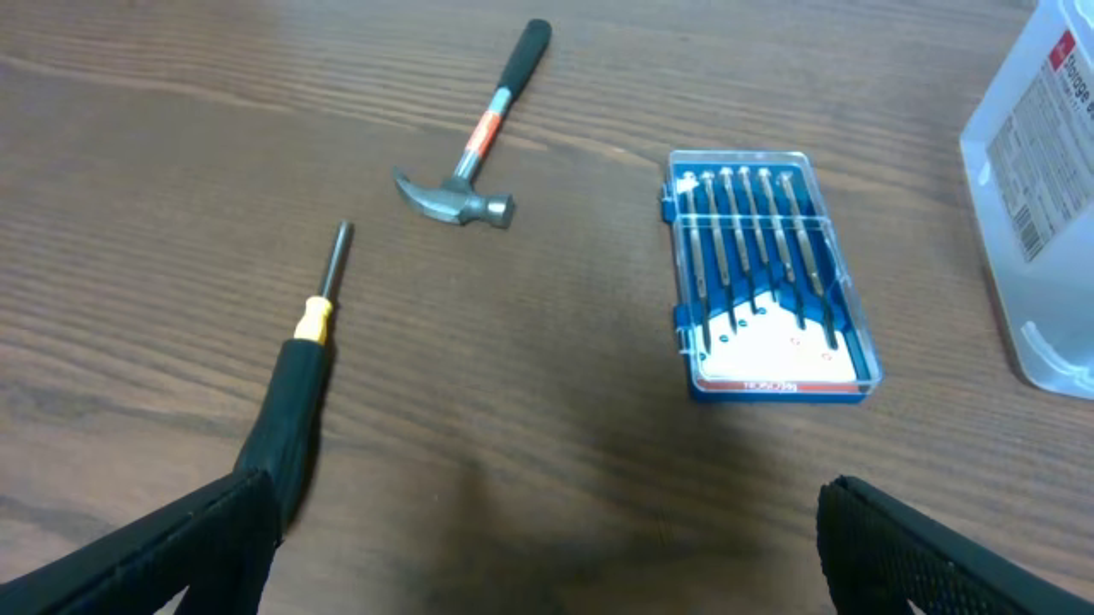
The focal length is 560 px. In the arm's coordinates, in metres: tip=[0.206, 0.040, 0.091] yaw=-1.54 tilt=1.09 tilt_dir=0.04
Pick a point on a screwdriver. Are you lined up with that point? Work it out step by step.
Screwdriver: at (276, 451)
Spot straight below the gripper: (551, 599)
Error right in the image ~ -0.096 m
Error up in the image ~ 0.044 m
Image right, in the arm's axes = (cos(yaw), sin(yaw)) = (cos(-1.54), sin(-1.54)) = (0.031, -1.000)
Image up, in the arm's axes = (-sin(yaw), cos(yaw)) = (1.000, 0.031)
Move = error right * image right + error up * image up = -0.096 * (0.031, -1.000) + 0.044 * (1.000, 0.031) = (0.041, 0.097) m
Goal = tip + move = (0.206, 0.040) + (0.041, 0.097) = (0.247, 0.137) m
Length of the move = sqrt(0.041**2 + 0.097**2) = 0.105 m
Lined up (within 0.02 m)? 0.105 >= 0.02, so no
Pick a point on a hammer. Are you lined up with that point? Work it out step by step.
Hammer: at (450, 204)
Spot straight below the gripper: (551, 599)
Error right in the image ~ -0.049 m
Error up in the image ~ 0.169 m
Image right, in the arm's axes = (cos(yaw), sin(yaw)) = (cos(-1.54), sin(-1.54)) = (0.031, -1.000)
Image up, in the arm's axes = (-sin(yaw), cos(yaw)) = (1.000, 0.031)
Move = error right * image right + error up * image up = -0.049 * (0.031, -1.000) + 0.169 * (1.000, 0.031) = (0.167, 0.054) m
Goal = tip + move = (0.206, 0.040) + (0.167, 0.054) = (0.373, 0.094) m
Length of the move = sqrt(0.167**2 + 0.054**2) = 0.176 m
Lined up (within 0.02 m)? 0.176 >= 0.02, so no
